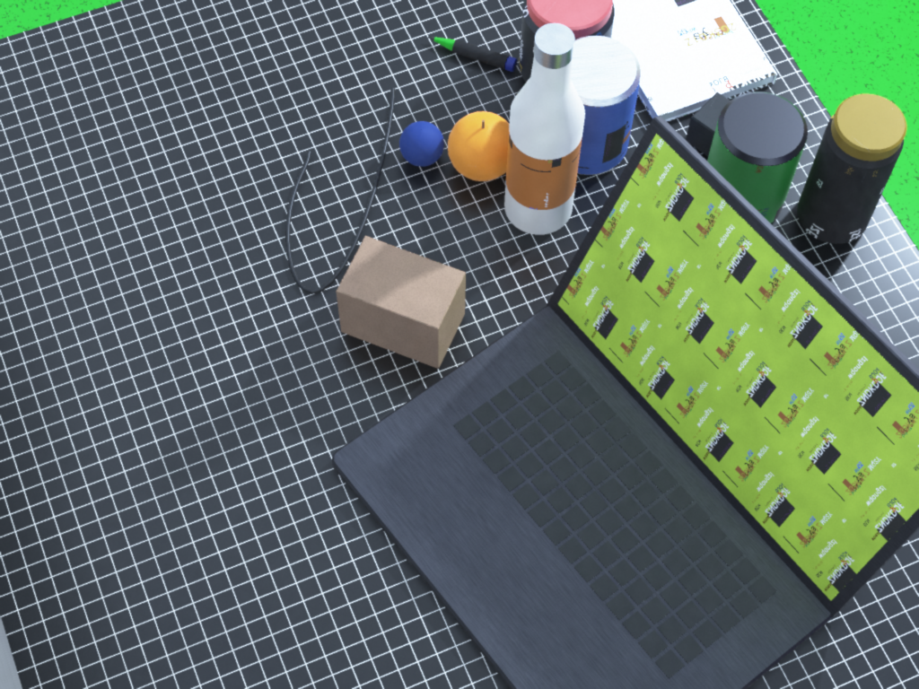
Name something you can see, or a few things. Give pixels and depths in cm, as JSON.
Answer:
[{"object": "can", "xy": [759, 148], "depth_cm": 126.2}, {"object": "ball", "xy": [421, 143], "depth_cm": 135.0}]

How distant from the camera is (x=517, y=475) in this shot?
1.232m

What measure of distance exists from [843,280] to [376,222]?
16.03 inches

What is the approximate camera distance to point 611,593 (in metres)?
1.187

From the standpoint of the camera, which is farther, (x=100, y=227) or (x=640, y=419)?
(x=100, y=227)

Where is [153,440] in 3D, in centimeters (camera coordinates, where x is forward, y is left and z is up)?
(125.8, 24.8, -7.8)

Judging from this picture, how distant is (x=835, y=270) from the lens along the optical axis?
133.7cm

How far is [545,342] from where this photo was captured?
4.228ft

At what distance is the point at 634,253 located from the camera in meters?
1.216

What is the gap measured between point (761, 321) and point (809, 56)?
1260 mm

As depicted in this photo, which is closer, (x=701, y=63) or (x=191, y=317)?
(x=191, y=317)

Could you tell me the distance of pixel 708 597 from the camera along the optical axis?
118.7 centimetres

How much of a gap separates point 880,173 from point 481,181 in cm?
34.5

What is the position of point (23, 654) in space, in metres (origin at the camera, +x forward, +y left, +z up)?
(1.175, 0.331, -0.235)

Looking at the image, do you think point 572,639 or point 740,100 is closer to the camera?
point 572,639

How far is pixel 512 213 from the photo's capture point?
1.342 m

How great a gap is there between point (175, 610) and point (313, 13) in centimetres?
59.0

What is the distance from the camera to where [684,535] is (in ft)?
3.969
